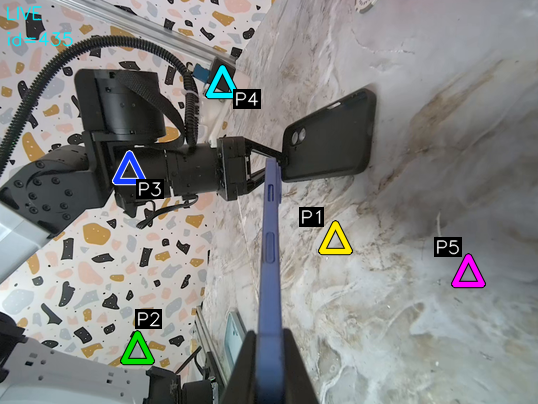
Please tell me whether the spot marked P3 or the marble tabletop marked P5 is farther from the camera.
spot marked P3
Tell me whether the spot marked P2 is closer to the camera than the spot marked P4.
No
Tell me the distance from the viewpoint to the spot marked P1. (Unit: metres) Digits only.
0.237
